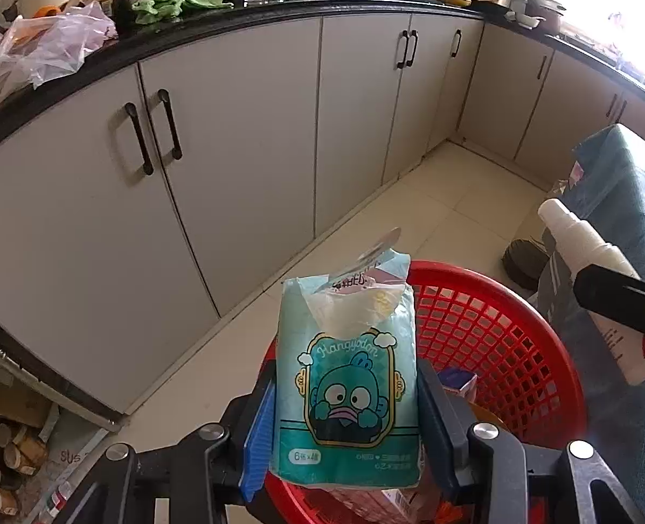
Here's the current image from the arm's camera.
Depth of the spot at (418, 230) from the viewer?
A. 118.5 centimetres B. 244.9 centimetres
A
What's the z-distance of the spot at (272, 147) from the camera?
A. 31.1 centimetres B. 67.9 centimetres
B
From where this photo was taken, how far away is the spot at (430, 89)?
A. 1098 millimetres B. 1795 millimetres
A
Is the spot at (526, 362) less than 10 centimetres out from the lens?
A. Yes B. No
B
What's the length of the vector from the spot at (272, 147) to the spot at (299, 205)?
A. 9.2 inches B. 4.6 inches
A
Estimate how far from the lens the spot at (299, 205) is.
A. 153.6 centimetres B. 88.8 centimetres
B
